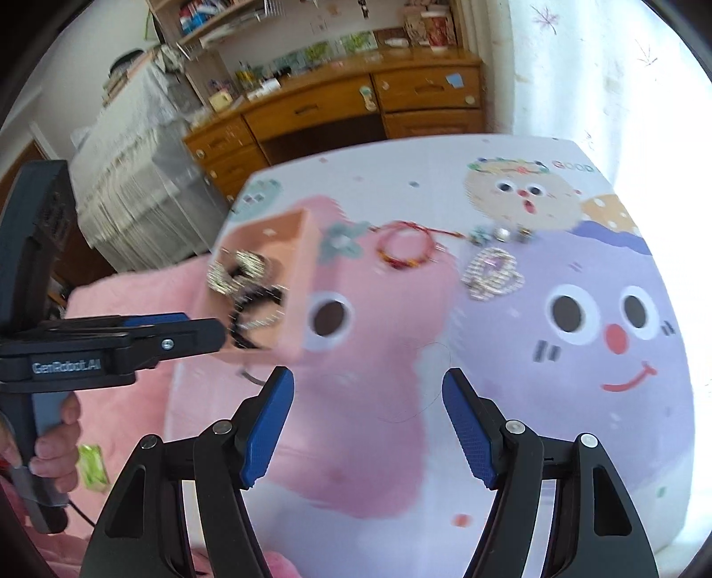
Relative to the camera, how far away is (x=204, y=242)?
1.254 metres

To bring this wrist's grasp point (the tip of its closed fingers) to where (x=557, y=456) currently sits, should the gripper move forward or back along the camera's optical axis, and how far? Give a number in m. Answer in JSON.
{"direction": "back", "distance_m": 0.070}

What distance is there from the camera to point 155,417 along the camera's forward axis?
44.2 cm

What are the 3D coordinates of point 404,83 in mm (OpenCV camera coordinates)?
(113, -697, 639)

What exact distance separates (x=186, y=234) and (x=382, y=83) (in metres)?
1.264

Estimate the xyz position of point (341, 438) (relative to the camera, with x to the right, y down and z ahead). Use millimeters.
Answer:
(-23, 118, 224)

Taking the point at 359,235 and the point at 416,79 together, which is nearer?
the point at 359,235

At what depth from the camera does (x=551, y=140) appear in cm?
35.6

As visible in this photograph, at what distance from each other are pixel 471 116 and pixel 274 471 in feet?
3.381

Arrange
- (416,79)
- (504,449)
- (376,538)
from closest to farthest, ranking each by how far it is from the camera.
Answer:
(504,449) < (376,538) < (416,79)

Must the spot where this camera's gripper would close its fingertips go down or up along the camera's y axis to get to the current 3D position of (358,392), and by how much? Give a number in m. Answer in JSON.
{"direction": "down", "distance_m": 0.043}

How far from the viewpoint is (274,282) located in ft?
1.073

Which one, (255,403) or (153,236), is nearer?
(255,403)

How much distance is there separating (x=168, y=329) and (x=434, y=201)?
1.077ft

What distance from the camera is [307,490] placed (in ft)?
0.675

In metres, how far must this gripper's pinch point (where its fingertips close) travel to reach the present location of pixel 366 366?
0.124

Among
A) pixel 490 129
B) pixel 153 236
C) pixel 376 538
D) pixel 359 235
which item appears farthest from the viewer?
pixel 153 236

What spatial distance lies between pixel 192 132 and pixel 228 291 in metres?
1.056

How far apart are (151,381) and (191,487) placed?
0.401 meters

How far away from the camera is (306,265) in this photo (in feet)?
0.996

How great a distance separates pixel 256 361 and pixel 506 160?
0.448 meters

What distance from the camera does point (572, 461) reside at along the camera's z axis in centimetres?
5.5

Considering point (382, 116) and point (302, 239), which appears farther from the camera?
point (382, 116)

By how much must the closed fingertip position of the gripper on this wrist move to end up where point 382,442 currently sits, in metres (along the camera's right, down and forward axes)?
(0.011, 0.081, 0.086)

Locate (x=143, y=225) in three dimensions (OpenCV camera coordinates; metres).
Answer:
(-1.328, -0.475, 1.151)

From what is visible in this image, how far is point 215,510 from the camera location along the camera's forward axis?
42 mm

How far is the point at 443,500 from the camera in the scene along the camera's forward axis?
17.7 centimetres
